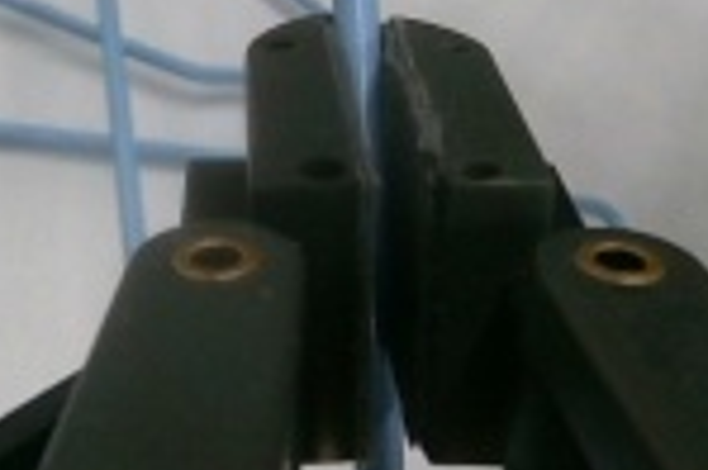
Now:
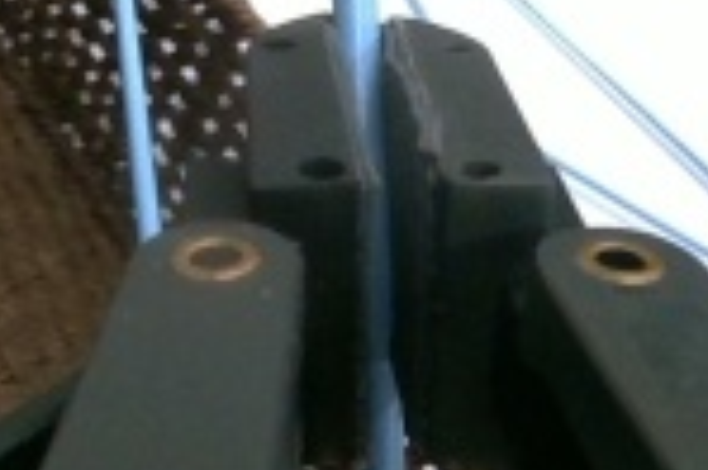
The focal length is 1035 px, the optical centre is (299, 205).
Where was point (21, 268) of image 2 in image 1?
out of view
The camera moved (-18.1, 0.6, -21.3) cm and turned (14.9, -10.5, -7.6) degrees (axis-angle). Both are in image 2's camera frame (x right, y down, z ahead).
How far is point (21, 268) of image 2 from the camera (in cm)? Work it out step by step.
In image 1: out of view, so can't triangulate
Estimated depth: about 33.4 cm
